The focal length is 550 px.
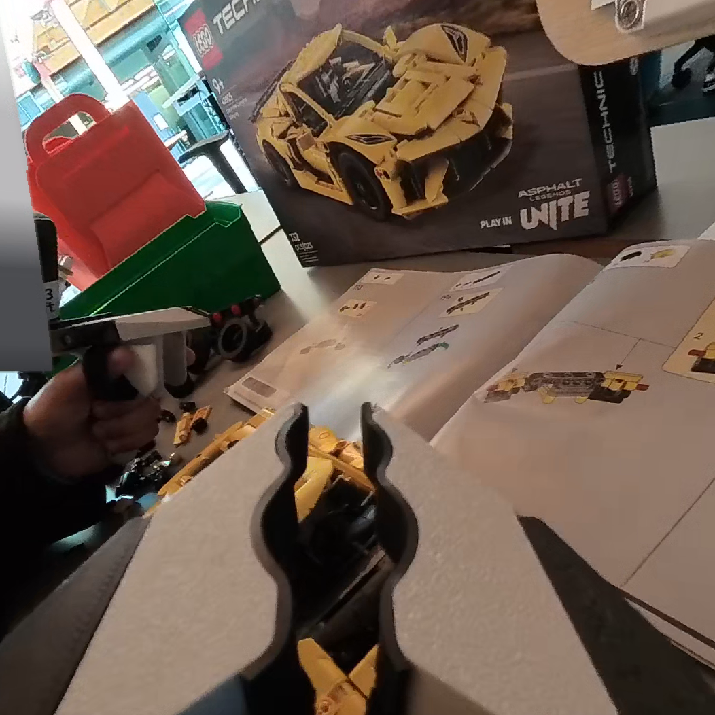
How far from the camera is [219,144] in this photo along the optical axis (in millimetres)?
1849

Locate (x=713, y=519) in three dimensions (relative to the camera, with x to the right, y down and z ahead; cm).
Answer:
(13.0, 6.1, 19.5)

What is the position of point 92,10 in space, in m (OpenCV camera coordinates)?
(-2.329, -2.904, 5.442)

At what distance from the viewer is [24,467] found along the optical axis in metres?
0.410

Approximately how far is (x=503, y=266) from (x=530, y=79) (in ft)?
0.362

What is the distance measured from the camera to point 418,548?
84 millimetres

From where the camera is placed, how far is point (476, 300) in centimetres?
39.3

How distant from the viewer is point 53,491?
41.7cm

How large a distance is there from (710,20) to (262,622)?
288mm

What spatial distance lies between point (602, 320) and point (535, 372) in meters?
0.043

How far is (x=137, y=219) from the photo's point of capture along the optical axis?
1.154 metres

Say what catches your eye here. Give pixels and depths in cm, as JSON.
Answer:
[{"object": "green tray", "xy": [183, 260], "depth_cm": 62.7}, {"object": "red plastic case", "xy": [106, 182], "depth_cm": 111.6}]

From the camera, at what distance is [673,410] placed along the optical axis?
241 mm

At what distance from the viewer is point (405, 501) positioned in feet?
0.313
